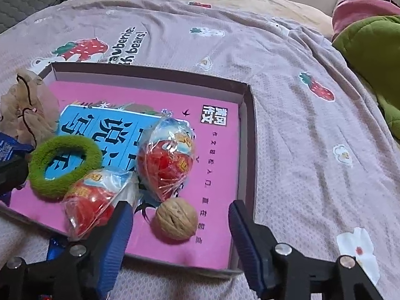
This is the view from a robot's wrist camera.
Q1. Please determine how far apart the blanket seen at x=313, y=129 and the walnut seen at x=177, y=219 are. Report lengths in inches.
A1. I'd say 8.9 inches.

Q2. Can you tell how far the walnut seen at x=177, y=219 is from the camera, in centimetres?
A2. Its depth is about 16.1 centimetres.

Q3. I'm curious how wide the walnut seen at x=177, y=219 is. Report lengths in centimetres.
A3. Somewhere near 3.1 centimetres.

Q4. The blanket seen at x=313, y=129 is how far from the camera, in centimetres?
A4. 27.1 centimetres or so.

